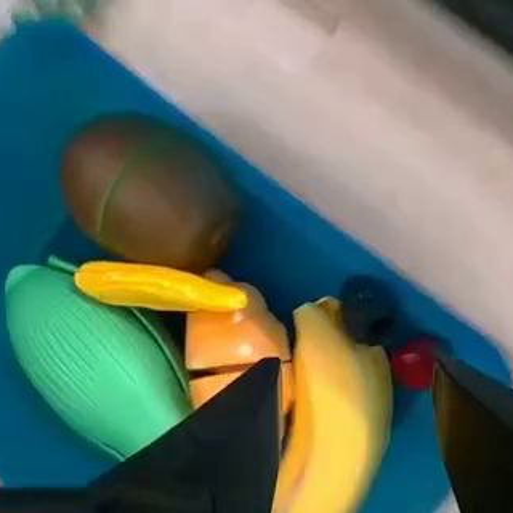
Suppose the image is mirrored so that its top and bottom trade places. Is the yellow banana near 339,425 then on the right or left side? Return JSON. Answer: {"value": "right"}
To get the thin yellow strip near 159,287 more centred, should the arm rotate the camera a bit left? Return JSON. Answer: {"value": "yes"}
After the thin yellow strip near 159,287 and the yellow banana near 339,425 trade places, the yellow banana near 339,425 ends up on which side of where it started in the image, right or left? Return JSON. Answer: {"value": "left"}
